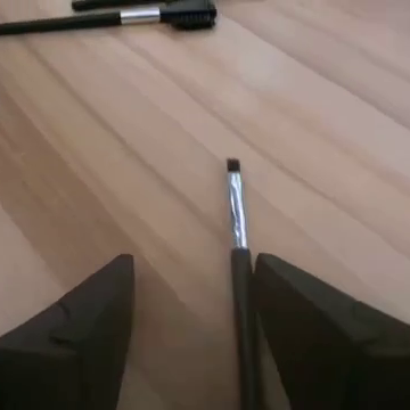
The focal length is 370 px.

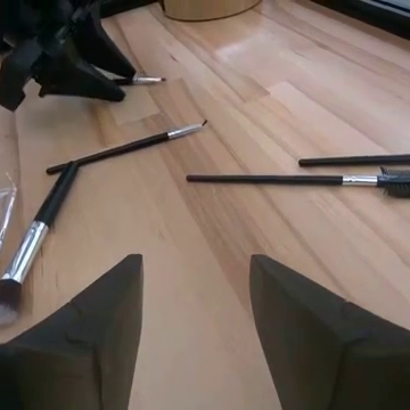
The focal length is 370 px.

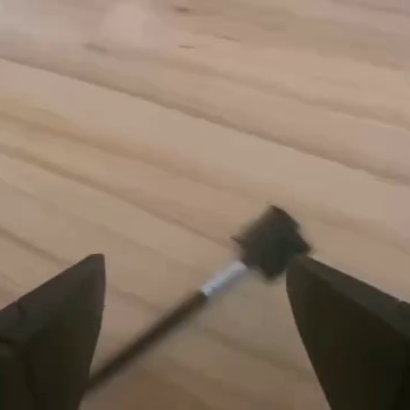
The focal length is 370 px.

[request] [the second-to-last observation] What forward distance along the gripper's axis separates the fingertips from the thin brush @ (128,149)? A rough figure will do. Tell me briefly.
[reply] 21 centimetres in the pointing direction.
